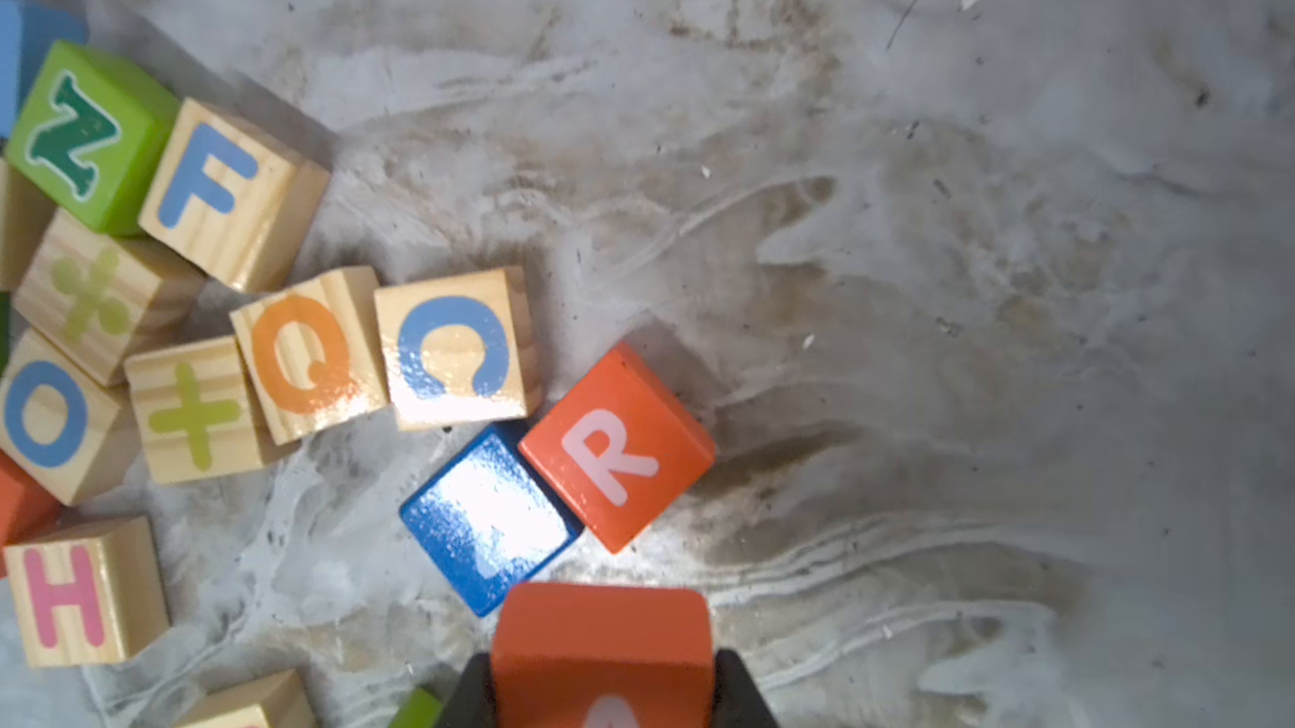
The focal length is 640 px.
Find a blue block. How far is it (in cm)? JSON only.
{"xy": [488, 521], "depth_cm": 13.6}
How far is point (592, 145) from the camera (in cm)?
14.0
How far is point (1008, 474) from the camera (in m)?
0.133
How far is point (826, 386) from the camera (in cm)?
13.7
